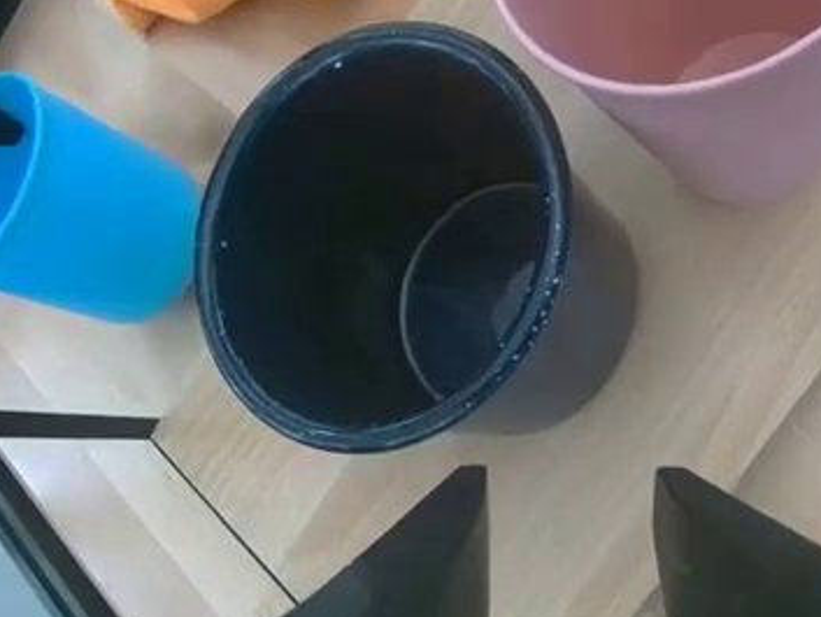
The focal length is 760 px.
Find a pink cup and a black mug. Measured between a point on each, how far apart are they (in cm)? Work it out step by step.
Pink cup: at (705, 54), depth ≈ 24.4 cm
Black mug: at (382, 236), depth ≈ 25.8 cm
Difference in the image plane ≈ 12.1 cm
Depth difference = 25.8 − 24.4 = 1.4 cm
Total distance = √(difference in the image plane² + depth difference²) = √(12.1² + 1.4²) = 12.2 cm
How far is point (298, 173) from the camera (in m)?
0.213
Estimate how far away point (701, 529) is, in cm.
8.7
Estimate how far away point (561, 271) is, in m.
0.162
